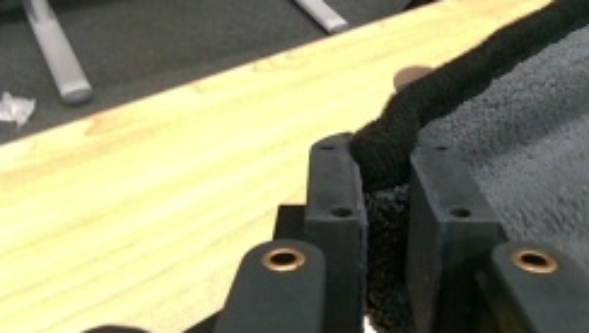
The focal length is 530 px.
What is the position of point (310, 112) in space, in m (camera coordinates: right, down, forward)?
(0.011, -0.037, 0.351)

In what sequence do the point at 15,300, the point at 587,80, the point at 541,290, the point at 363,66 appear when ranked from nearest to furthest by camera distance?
1. the point at 541,290
2. the point at 587,80
3. the point at 15,300
4. the point at 363,66

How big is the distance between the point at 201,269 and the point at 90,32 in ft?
4.479

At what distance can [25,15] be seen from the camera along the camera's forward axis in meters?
1.497

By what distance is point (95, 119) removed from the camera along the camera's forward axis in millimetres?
334

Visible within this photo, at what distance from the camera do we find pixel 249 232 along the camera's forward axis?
28.3 centimetres

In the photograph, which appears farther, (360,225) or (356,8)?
(356,8)

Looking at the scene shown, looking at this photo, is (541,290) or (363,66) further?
(363,66)

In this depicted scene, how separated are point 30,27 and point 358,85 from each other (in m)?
1.371

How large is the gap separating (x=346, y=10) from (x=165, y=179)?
147.4 centimetres

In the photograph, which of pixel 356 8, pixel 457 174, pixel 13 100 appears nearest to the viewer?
pixel 457 174

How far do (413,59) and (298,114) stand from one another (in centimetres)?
11.5

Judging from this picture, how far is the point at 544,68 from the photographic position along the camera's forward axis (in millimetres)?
126

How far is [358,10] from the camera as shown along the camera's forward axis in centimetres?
167.3

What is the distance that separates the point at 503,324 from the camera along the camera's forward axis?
65 mm

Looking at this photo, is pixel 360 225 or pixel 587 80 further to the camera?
pixel 587 80

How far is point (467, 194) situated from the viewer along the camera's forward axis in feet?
0.271

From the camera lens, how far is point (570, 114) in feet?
0.420

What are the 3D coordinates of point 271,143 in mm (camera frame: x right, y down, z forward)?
(-14, -14, 329)

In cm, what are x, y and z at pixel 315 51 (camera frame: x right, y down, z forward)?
(1.6, -8.8, 39.8)

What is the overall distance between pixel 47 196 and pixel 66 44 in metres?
1.199

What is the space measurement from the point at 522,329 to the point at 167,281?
0.222 metres

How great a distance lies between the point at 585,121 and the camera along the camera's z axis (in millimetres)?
127
